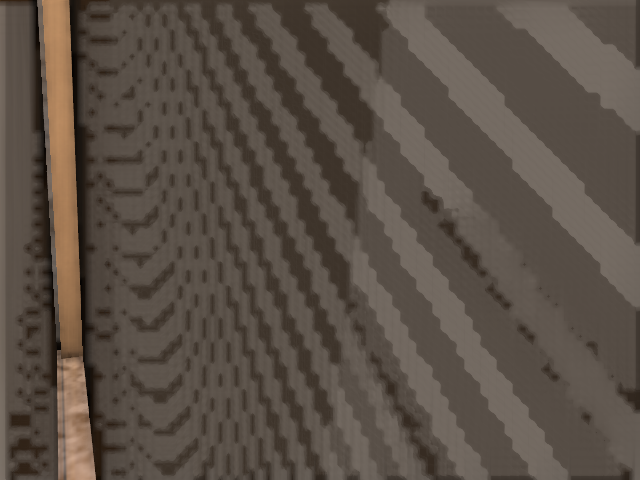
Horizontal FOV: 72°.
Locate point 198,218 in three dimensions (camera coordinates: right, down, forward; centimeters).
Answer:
(-3.7, -0.7, 13.2)

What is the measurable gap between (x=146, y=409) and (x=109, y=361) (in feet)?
0.758

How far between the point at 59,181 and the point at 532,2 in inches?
46.92

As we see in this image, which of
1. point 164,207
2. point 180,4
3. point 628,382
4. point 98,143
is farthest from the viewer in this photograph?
point 98,143

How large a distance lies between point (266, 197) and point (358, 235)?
0.032 m

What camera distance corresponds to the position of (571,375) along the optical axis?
0.036m

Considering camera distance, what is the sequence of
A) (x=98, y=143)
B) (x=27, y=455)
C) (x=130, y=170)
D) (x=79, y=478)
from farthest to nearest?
(x=79, y=478)
(x=98, y=143)
(x=27, y=455)
(x=130, y=170)

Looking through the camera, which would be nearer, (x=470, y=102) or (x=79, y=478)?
(x=470, y=102)

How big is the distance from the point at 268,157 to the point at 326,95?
2.3 centimetres

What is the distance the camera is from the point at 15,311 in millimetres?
246

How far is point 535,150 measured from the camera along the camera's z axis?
0.038 metres

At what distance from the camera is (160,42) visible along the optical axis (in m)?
0.168

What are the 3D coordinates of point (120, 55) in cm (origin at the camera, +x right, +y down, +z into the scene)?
(-12.3, -11.3, 26.8)

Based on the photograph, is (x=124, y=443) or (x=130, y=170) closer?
(x=130, y=170)

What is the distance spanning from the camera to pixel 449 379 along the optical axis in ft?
0.157

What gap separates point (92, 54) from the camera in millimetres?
457

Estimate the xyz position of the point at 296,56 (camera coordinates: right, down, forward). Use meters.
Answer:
(-0.004, -0.031, 0.075)

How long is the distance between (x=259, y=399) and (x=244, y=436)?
16 mm

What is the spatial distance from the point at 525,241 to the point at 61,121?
46.30 inches

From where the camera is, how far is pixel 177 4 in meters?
0.143

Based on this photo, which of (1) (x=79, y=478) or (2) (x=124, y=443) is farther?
(1) (x=79, y=478)

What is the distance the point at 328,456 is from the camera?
0.071 m

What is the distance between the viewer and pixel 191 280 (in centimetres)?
14.3
